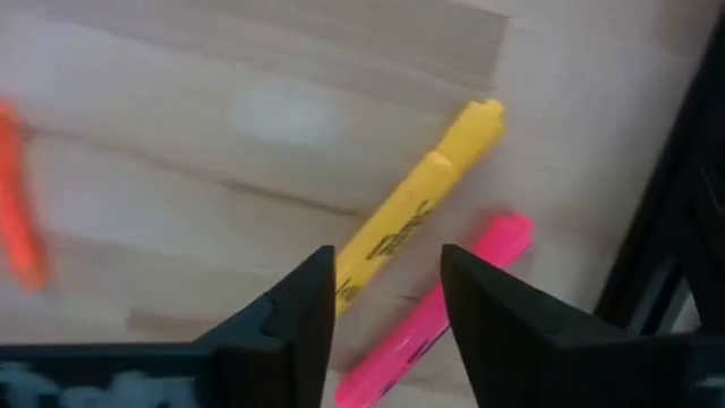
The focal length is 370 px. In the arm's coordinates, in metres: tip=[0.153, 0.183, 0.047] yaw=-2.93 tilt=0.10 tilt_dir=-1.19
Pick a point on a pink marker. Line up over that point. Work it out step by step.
Pink marker: at (436, 306)
Where the gripper would land: (388, 219)
Offset right in the image ≈ 0.022 m
Offset up in the image ≈ -0.040 m
Image right, in the arm's axes = (cos(yaw), sin(yaw)) = (cos(-2.93), sin(-2.93)) = (-0.978, -0.210)
Image up, in the arm's axes = (-sin(yaw), cos(yaw)) = (0.210, -0.978)
Move = offset right × image right + offset up × image up = 0.022 × (-0.978, -0.210) + (-0.040) × (0.210, -0.978) = (-0.030, 0.035) m
Target = tip + move = (0.153, 0.183) + (-0.030, 0.035) = (0.123, 0.218) m
Length of the move = √((-0.030)² + 0.035²) = 0.046 m
Lined up before the move (within 0.02 m)? 0.046 ≥ 0.02, so no
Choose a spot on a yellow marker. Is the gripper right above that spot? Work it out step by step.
Yellow marker: at (414, 210)
Where the gripper would land: (388, 219)
Offset right in the image ≈ 0.010 m
Offset up in the image ≈ 0.004 m
Image right, in the arm's axes = (cos(yaw), sin(yaw)) = (cos(-2.93), sin(-2.93)) = (-0.978, -0.210)
Image up, in the arm's axes = (-sin(yaw), cos(yaw)) = (0.210, -0.978)
Move = offset right × image right + offset up × image up = 0.010 × (-0.978, -0.210) + 0.004 × (0.210, -0.978) = (-0.009, -0.006) m
Target = tip + move = (0.153, 0.183) + (-0.009, -0.006) = (0.144, 0.177) m
Length of the move = √((-0.009)² + (-0.006)²) = 0.011 m
Lined up (within 0.02 m)? 0.011 < 0.02, so yes
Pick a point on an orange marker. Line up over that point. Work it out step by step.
Orange marker: at (20, 231)
Where the gripper would land: (388, 219)
Offset right in the image ≈ -0.165 m
Offset up in the image ≈ -0.010 m
Image right, in the arm's axes = (cos(yaw), sin(yaw)) = (cos(-2.93), sin(-2.93)) = (-0.978, -0.210)
Image up, in the arm's axes = (-sin(yaw), cos(yaw)) = (0.210, -0.978)
Move = offset right × image right + offset up × image up = -0.165 × (-0.978, -0.210) + (-0.010) × (0.210, -0.978) = (0.159, 0.044) m
Target = tip + move = (0.153, 0.183) + (0.159, 0.044) = (0.312, 0.227) m
Length of the move = √(0.159² + 0.044²) = 0.165 m
Lined up before the move (within 0.02 m)? 0.165 ≥ 0.02, so no
